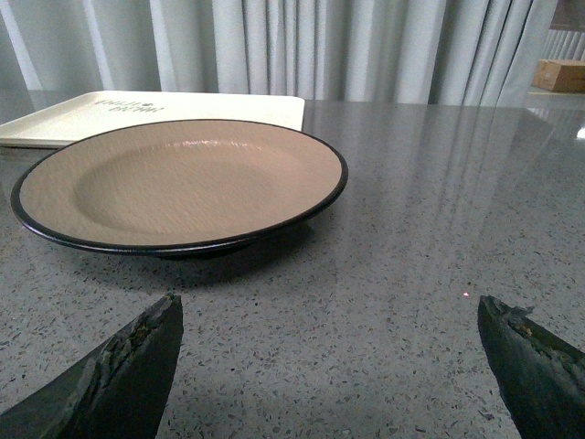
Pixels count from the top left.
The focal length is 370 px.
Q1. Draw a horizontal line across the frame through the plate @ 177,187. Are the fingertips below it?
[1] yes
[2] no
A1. [1]

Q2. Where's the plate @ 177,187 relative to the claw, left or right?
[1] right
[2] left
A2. [2]

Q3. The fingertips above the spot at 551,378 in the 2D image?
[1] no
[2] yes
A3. [2]

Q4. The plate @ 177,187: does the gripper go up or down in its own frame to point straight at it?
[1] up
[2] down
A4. [2]

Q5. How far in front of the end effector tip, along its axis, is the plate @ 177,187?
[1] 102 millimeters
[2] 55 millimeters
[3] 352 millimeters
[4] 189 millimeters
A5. [4]

